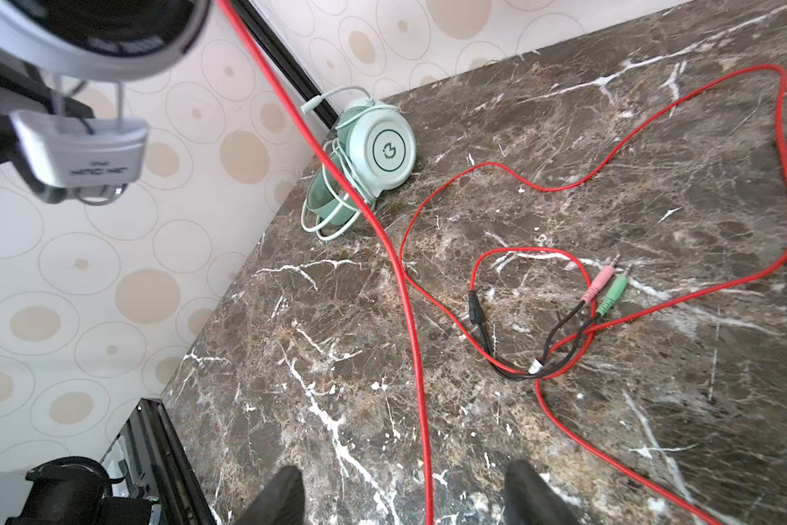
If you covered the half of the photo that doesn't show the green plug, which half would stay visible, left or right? right
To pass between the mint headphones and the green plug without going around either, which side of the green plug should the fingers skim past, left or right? left
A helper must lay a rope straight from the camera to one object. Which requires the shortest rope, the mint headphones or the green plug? the green plug
